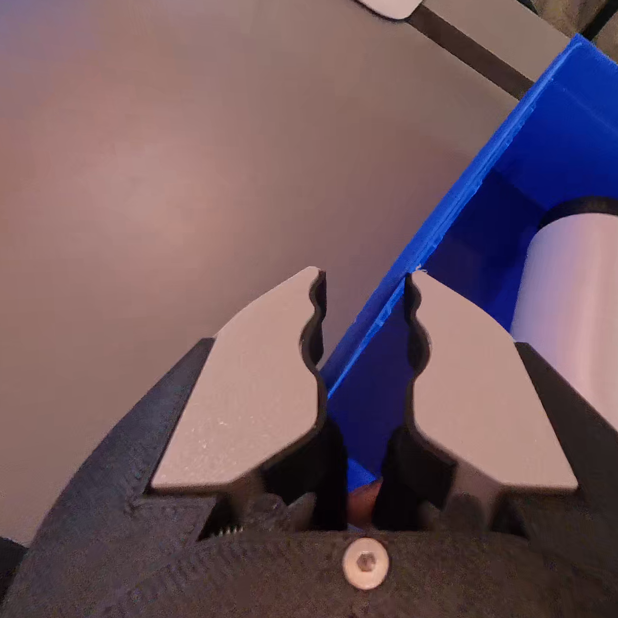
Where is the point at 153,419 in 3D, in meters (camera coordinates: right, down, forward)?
(-0.029, 0.021, 0.079)

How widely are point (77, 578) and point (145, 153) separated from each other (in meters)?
0.224

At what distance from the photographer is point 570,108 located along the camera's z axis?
229 mm

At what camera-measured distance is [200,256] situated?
217 millimetres

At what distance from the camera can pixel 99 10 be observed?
26.7cm

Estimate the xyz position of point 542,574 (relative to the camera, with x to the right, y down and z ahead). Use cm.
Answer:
(3.0, 3.4, 4.6)

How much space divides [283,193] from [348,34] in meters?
0.188

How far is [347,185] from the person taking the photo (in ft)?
0.849

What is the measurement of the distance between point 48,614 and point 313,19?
1.268 ft

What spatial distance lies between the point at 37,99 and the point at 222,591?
271mm

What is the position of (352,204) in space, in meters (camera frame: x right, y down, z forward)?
(0.031, -0.070, 0.254)

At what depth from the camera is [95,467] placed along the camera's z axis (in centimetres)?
7.2

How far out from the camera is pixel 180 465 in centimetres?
7.1

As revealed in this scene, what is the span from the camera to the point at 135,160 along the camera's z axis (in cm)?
23.0

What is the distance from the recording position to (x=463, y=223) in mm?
269

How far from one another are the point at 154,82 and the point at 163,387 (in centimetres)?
24.0

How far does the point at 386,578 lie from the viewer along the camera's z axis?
1.93 inches

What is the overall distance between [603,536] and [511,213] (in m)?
0.281
